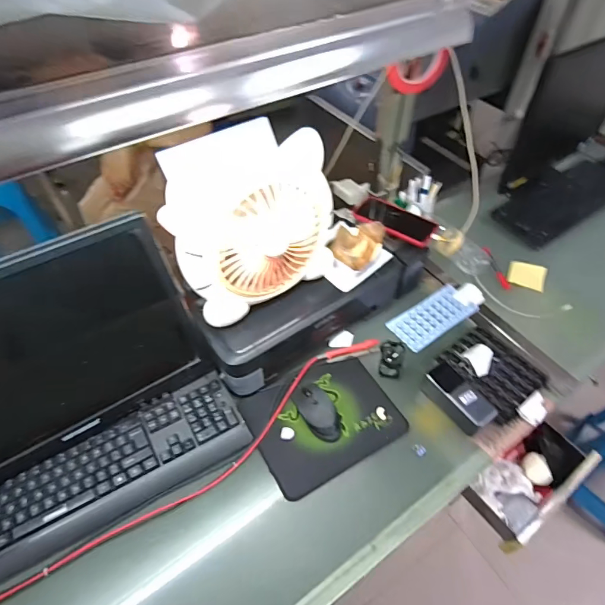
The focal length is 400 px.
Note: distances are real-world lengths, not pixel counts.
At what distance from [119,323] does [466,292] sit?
2.544 ft

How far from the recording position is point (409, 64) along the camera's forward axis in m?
0.766

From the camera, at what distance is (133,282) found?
2.968 feet

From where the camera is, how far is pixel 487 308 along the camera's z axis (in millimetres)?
875

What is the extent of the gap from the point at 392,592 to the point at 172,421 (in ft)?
2.876

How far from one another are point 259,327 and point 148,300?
357 mm

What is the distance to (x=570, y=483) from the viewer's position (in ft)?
2.281

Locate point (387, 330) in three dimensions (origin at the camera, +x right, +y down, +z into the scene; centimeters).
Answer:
(17.9, 6.1, 83.8)

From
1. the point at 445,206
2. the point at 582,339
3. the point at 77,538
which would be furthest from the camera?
the point at 445,206

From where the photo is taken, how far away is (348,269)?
0.748m

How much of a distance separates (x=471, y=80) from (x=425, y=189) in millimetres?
846

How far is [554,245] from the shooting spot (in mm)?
1218

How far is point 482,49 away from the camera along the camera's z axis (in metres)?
1.465

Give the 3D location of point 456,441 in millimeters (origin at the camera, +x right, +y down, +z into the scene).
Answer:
(279, 252, 697)

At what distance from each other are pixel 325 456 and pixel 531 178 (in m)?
0.933

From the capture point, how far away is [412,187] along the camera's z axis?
3.184 feet

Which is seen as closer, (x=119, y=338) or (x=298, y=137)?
(x=298, y=137)

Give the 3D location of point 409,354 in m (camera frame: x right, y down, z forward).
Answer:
(0.216, 0.107, 0.798)

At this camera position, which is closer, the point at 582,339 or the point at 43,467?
the point at 43,467

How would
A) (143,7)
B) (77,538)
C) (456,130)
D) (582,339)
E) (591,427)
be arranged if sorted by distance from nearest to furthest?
1. (143,7)
2. (77,538)
3. (582,339)
4. (591,427)
5. (456,130)

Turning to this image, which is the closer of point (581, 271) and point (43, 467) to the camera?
point (43, 467)

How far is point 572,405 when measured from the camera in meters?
1.430

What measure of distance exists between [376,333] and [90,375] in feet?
2.051
